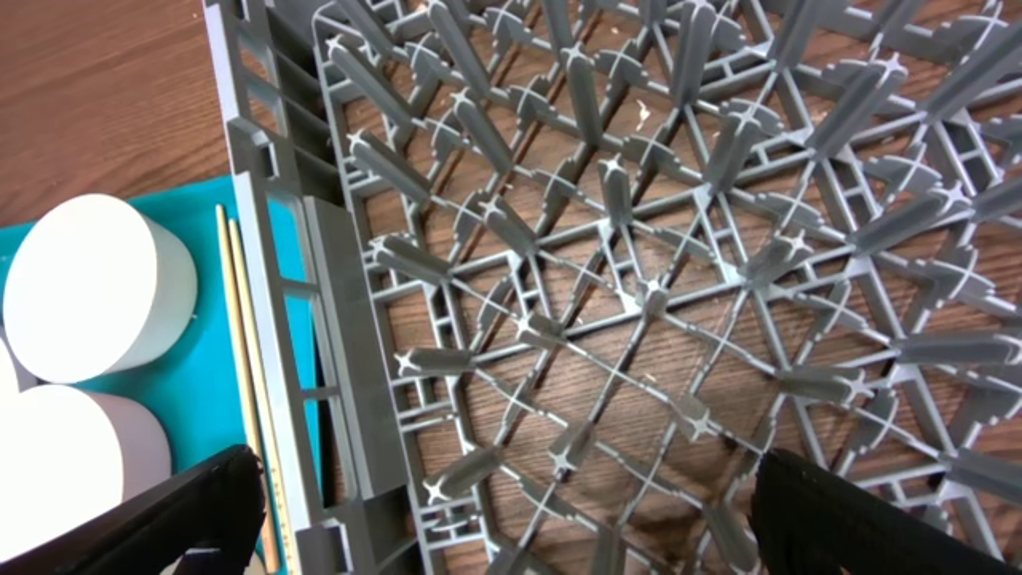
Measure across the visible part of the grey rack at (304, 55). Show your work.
Real size ≈ 32.0 cm
Edge pixels: (253, 286), (995, 286)
Apparent size = 995 − 253 = 742 px
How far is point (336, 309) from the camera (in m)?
0.264
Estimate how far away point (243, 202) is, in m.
0.236
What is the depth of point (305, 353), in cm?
32.2
